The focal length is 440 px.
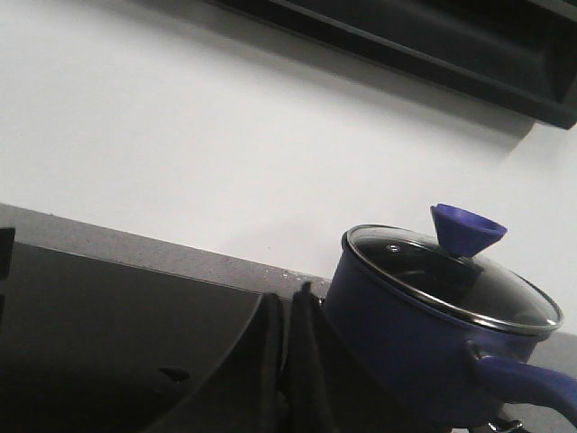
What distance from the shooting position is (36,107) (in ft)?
1.737

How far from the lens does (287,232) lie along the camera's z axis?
61.4 centimetres

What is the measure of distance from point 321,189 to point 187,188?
177 millimetres

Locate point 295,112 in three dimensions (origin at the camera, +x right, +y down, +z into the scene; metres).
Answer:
(0.008, -0.110, 0.567)

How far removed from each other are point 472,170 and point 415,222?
0.348ft

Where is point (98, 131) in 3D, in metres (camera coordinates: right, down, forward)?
(-0.232, -0.082, 0.546)

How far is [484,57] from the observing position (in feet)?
1.715

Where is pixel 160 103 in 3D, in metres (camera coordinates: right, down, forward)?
(-0.156, -0.116, 0.543)

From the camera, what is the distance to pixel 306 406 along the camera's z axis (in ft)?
0.244

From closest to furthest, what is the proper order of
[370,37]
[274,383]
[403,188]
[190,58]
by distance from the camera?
[274,383] → [370,37] → [190,58] → [403,188]

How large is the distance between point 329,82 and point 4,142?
1.315ft

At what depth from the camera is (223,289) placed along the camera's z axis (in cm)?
51.8

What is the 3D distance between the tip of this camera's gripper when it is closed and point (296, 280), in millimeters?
490

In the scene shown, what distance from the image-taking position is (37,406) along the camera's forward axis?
0.304 m

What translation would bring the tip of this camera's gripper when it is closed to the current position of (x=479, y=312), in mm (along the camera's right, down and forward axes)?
(121, 39, 167)

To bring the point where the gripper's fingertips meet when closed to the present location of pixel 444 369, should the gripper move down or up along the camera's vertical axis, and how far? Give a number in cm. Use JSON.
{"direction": "down", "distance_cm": 7.8}

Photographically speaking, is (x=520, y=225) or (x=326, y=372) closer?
(x=326, y=372)

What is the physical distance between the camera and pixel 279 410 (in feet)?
0.221

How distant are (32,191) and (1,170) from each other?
0.136 ft

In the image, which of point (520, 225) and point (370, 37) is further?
point (520, 225)

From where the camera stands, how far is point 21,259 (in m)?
0.458

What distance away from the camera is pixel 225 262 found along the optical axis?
58.7 cm

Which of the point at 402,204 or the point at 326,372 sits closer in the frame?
the point at 326,372

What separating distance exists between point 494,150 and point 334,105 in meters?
0.233

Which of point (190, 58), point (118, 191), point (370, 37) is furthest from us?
point (118, 191)

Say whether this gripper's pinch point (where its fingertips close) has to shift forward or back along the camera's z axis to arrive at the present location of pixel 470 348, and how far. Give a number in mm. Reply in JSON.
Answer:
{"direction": "forward", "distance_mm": 167}

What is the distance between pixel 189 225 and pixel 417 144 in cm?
32.6
